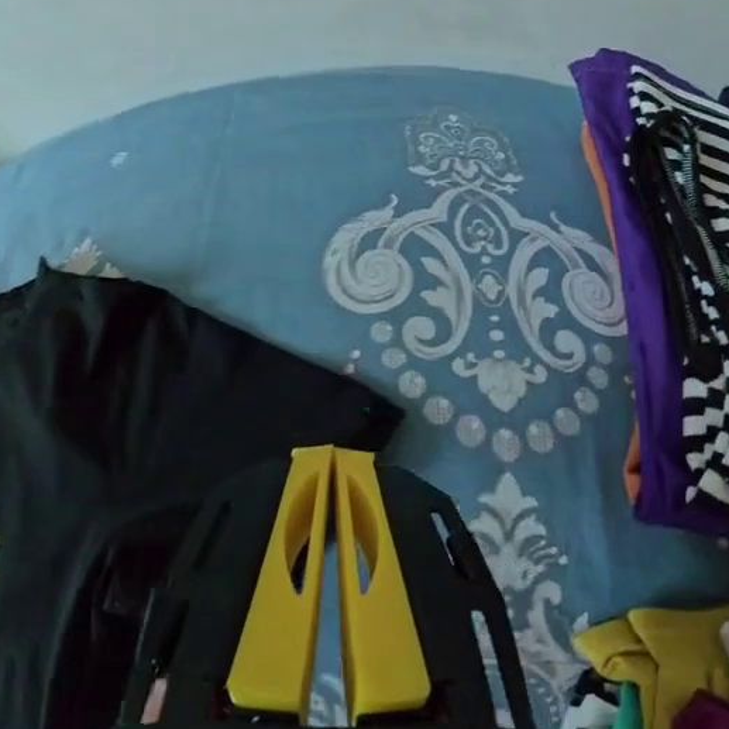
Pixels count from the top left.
the surface at (62, 702) depth from viewpoint	0.179 metres
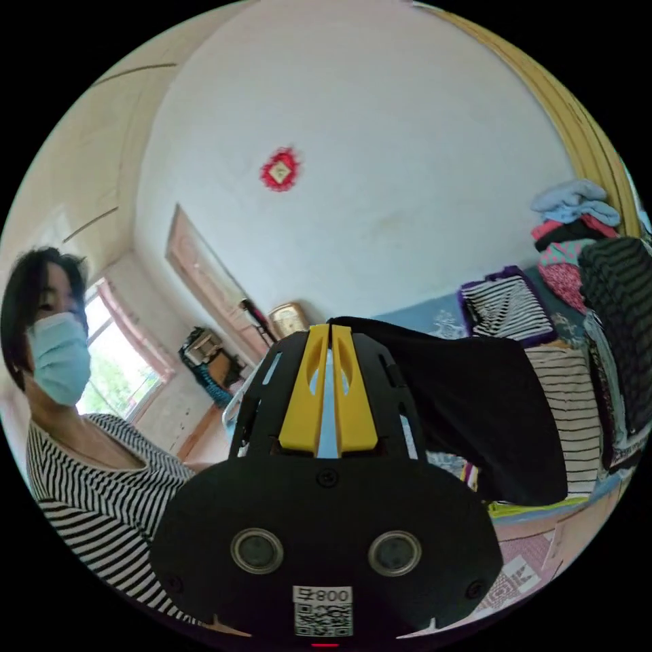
the surface at (222, 334) depth from viewpoint	2.797 metres
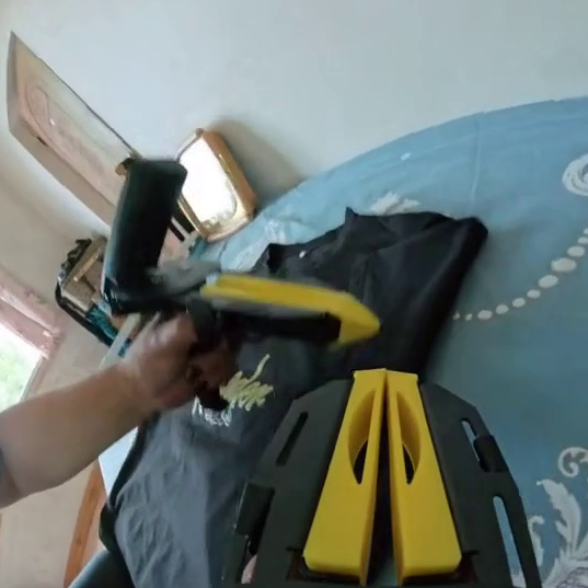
the surface at (204, 176) depth from viewpoint	1.192 metres
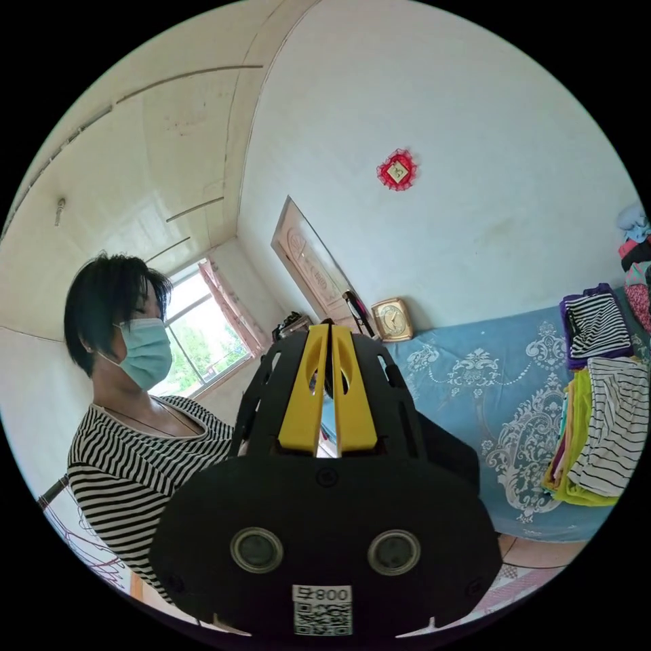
the surface at (205, 199) depth from viewpoint	2.272 metres
